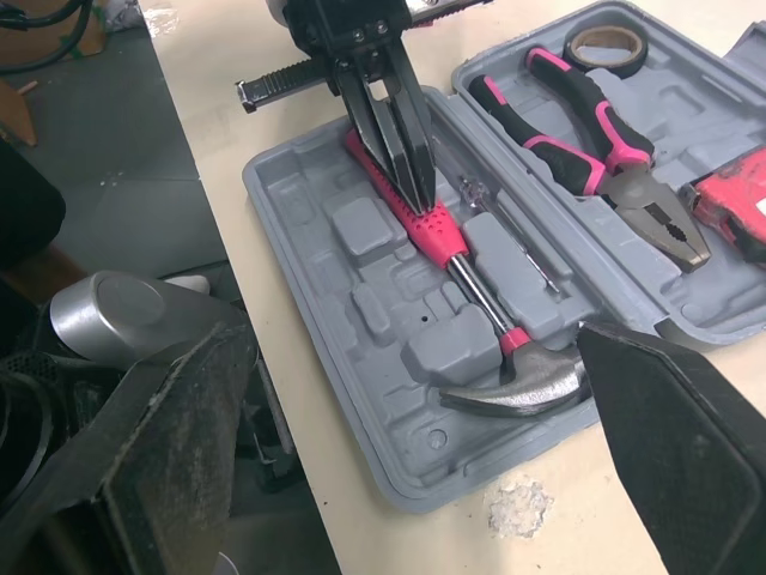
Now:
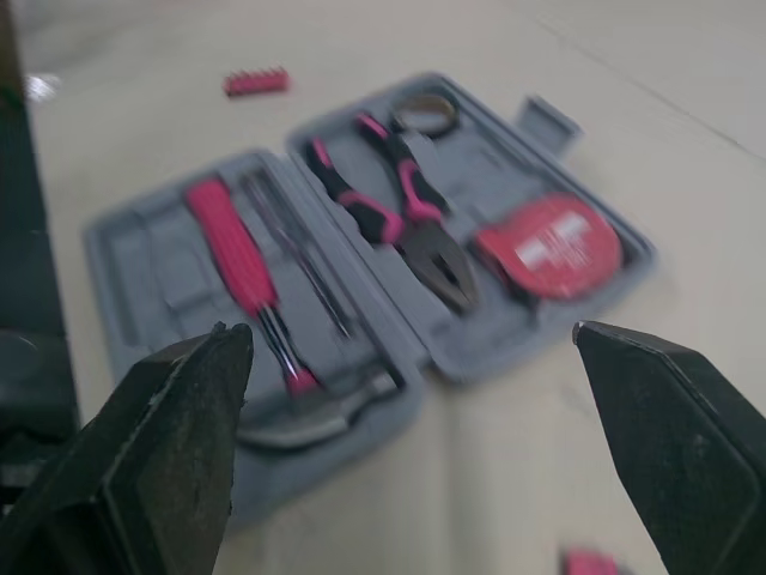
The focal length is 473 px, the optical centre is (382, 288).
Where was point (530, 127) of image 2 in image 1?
[748, 59]
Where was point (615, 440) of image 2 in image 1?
on the gripper
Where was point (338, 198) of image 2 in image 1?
[525, 142]
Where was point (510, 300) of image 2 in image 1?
[739, 259]
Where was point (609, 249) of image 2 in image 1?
out of view
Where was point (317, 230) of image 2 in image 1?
[509, 176]
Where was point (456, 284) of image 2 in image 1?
[683, 239]
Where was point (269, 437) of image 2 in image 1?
[491, 400]
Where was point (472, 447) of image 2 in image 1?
hidden
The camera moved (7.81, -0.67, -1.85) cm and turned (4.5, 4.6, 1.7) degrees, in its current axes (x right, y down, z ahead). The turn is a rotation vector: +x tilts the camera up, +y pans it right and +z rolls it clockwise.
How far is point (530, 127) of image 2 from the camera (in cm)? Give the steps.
Same point in image 1: (748, 59)
Lens distortion: small
Without the rotation = (748, 59) rotated by (-4.5, -4.6, -1.7) degrees = (674, 105)
Disparity in x = 674 - 530 = 144 px
Pixels from centre = 674 - 382 = 292 px
Depth = (focal length · move right - pixels from centre · move ahead) / disparity = (473 · 7.81 - 292 · (-1.85)) / 144 = (3694.13 - (-540.2)) / 144 = 4234.33 / 144 = 29.4 cm
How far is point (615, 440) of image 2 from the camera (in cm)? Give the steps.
Same point in image 1: it moves with the camera, so can't triangulate
Depth ≈ 8.5 cm
